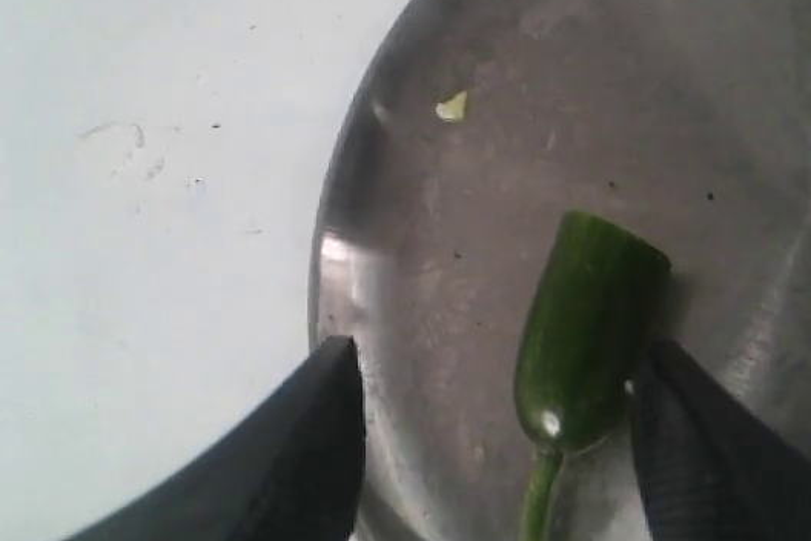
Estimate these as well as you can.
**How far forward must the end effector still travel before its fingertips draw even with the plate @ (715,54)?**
10.4 centimeters

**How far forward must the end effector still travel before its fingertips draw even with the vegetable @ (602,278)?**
5.2 centimeters

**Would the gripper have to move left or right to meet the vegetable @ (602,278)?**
right

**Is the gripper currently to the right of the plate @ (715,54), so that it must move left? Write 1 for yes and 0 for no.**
0

